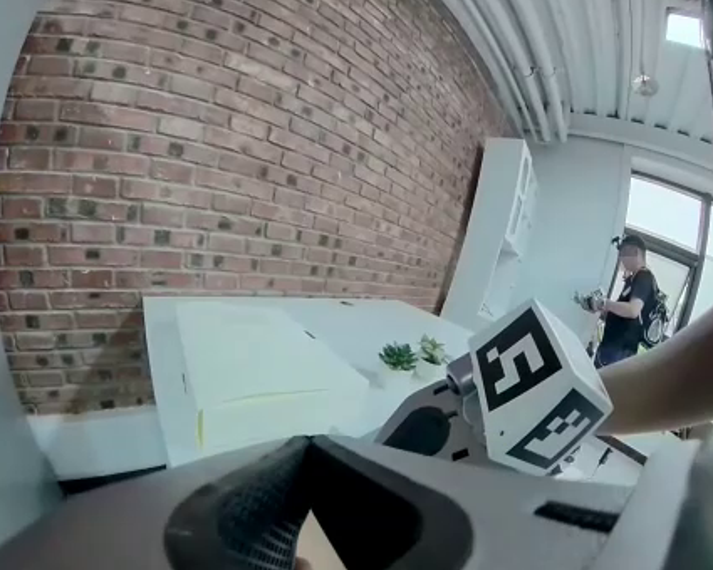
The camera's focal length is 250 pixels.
the spot at x=400, y=186 depth value: 48.7 inches
the spot at x=442, y=113 depth value: 53.1 inches
the spot at x=388, y=180 depth value: 45.8 inches
the spot at x=524, y=441 depth value: 4.5 inches
the spot at x=240, y=364 depth value: 11.7 inches
